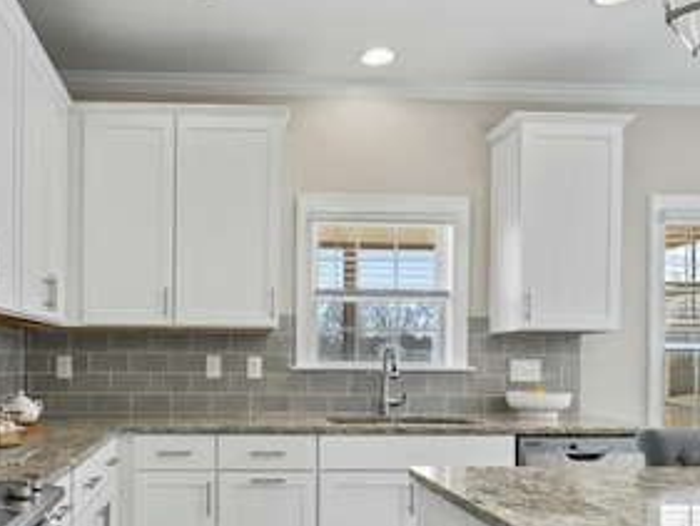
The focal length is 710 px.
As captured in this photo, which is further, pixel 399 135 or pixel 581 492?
pixel 399 135

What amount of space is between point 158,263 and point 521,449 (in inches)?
72.8

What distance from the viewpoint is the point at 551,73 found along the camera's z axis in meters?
4.01

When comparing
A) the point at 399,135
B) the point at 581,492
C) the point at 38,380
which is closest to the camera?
the point at 581,492

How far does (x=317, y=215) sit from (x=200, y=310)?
894 millimetres

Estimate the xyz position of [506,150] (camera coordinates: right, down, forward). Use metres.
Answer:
(0.75, -0.54, 3.88)

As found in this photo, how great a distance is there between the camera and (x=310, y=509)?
9.88 feet

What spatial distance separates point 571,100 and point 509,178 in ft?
2.29

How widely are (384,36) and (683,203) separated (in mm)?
1982

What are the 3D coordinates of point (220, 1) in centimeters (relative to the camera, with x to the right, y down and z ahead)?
(-55, -106, 301)

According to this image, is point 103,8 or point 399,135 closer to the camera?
point 103,8

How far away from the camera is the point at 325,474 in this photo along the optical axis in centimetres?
304

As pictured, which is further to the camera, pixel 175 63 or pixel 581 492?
pixel 175 63

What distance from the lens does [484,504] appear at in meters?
1.49

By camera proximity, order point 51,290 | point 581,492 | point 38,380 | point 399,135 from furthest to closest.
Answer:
point 399,135 > point 38,380 > point 51,290 > point 581,492

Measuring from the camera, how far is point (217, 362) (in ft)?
11.8

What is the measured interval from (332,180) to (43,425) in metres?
1.96

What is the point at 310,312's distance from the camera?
3.77 m

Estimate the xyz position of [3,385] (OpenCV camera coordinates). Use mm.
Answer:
(-1639, 570, 3075)

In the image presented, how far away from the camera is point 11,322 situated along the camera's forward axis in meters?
2.90

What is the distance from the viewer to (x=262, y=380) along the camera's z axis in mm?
3651

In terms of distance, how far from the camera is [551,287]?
3685mm

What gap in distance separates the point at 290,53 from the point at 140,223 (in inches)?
42.7
